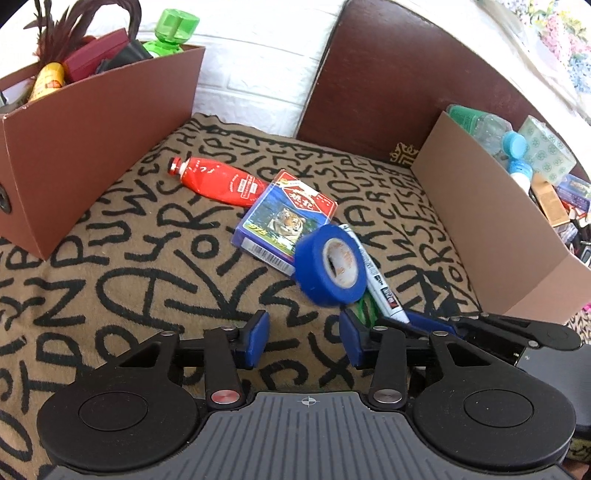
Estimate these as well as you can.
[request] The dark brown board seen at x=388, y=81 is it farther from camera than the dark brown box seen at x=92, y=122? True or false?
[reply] true
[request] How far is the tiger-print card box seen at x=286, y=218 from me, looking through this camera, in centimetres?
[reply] 21.2 centimetres
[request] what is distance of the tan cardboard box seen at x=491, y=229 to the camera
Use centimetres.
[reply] 25.8 centimetres
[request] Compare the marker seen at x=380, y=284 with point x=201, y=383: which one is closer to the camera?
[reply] point x=201, y=383
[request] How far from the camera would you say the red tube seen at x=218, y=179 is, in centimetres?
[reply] 22.7 centimetres
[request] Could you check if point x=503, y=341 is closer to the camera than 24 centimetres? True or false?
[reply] true
